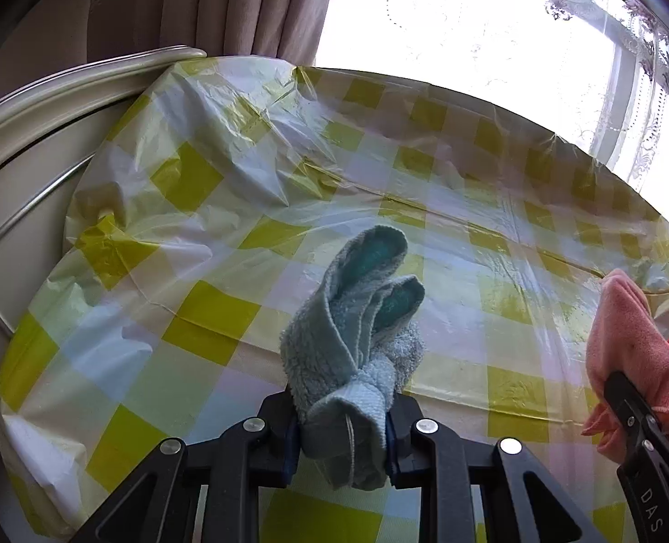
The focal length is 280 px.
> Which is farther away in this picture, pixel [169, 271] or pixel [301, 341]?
Pixel [169, 271], it's more distant.
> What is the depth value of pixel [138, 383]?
Somewhere near 13.7 centimetres.
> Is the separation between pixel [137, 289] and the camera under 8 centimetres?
no
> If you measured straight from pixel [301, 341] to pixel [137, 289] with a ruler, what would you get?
I'd say 16.0 centimetres.
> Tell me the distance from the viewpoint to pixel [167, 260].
I'd say 19.5 centimetres.
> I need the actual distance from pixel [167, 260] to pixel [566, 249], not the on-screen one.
Around 49.7 centimetres.
